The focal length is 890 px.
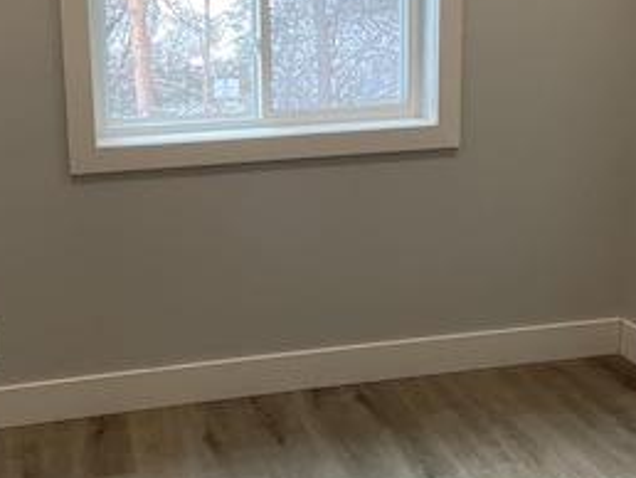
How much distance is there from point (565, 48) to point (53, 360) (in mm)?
1949

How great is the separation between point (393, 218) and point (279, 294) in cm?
45

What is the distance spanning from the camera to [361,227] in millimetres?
2986

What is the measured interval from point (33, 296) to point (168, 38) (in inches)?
35.5

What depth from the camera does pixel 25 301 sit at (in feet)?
8.89

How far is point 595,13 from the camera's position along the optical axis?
9.76 ft

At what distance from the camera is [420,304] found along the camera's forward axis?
313 cm

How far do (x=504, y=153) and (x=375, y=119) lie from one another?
17.7 inches

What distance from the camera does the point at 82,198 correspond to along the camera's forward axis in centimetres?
267

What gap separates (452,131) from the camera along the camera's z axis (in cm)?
295

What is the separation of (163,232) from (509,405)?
124cm

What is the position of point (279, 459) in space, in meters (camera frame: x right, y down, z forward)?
(-0.12, 0.63, 2.68)

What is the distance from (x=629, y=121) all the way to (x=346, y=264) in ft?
3.62

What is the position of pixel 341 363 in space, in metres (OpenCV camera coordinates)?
(0.07, 0.41, 3.09)

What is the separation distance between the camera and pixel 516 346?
10.7ft

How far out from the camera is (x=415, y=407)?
299 cm

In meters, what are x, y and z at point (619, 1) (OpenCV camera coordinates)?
(1.00, -0.80, 2.99)

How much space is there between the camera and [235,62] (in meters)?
2.81

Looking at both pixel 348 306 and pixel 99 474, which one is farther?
pixel 348 306
